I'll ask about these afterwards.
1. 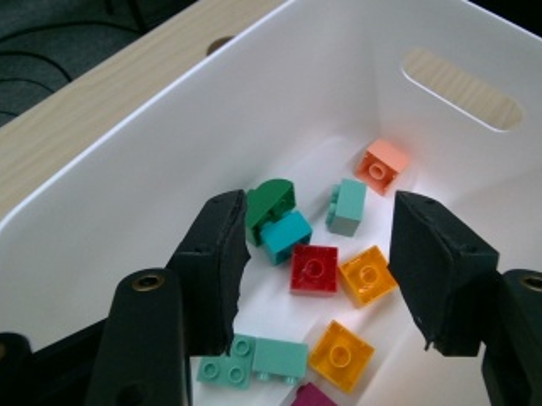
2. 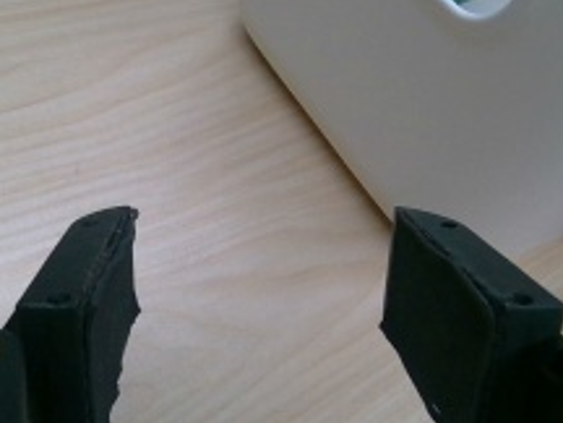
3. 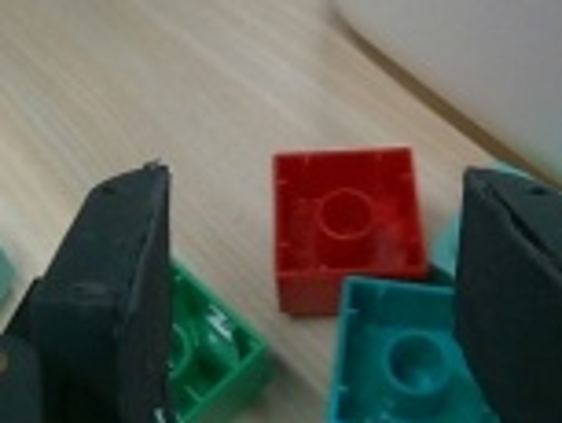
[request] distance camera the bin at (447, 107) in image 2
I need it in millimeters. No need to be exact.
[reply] 172
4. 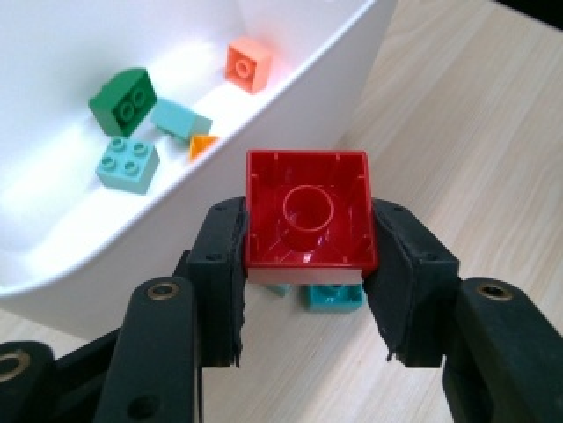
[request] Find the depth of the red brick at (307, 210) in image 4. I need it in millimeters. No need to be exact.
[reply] 101
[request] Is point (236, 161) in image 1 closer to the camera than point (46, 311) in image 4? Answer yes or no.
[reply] No.
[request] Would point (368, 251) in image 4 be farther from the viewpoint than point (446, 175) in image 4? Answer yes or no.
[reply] No.
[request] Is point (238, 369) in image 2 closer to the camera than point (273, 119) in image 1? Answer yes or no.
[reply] Yes.
